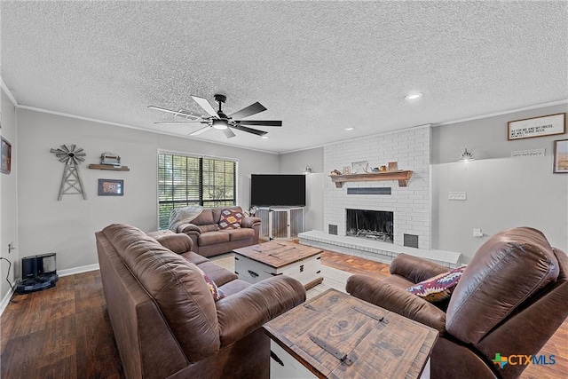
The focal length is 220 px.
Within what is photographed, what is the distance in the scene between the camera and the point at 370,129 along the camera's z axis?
13.9ft

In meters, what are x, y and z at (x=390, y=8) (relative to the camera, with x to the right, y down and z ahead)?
(0.68, -1.14, 1.42)

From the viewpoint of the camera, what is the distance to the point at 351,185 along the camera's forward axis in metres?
5.10

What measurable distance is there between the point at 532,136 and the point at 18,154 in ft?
23.2

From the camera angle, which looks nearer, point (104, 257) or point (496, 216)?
point (104, 257)

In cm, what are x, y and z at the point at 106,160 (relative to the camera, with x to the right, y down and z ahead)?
(-294, -48, 372)

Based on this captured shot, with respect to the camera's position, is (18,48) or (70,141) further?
(70,141)

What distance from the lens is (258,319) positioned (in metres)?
1.32

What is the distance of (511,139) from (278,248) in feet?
12.1

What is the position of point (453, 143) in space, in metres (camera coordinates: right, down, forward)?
(2.86, -0.78, 3.78)

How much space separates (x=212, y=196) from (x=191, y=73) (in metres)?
3.64

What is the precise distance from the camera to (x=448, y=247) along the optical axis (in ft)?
12.6

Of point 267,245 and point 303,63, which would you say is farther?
point 267,245

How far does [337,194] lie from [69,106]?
4.96m

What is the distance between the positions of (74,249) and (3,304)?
3.70 ft

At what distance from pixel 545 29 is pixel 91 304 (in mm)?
4830

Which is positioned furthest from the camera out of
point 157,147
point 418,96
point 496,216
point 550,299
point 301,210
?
point 301,210

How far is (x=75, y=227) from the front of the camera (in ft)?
11.5

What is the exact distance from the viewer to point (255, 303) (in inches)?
54.1

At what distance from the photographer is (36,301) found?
262cm

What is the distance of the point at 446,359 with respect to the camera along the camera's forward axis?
1215 mm

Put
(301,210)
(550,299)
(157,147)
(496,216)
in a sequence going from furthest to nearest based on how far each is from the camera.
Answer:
(301,210)
(157,147)
(496,216)
(550,299)

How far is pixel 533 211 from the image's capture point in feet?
10.2
